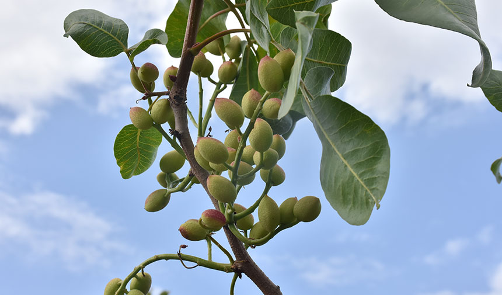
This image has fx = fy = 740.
Question: Camera-to-green leaf at x=350, y=157 range, in millimetres? Roughly is fine. Just the number.
Answer: 425

Question: In terms of depth, which comes first from the camera: point x=345, y=179 or point x=143, y=113?
Answer: point x=345, y=179

Question: How far is point x=293, y=208 from me, looking through this camera, in millimetres? Roughly is fine. Just the number.
Answer: 481

Question: Let me know the depth of the unripe pistachio at x=270, y=75. Report lengths in millimetres. Roughly is fine. Just the number.
Answer: 437

Question: distance camera point x=279, y=3
Report lengths in millimetres. Roughly is fine. Just the number.
Answer: 442

Question: Straight-line distance, the unripe pistachio at x=270, y=75 to the green leaf at x=350, y=157, in millimetres? Roughly is fine. Just the number.
Answer: 68

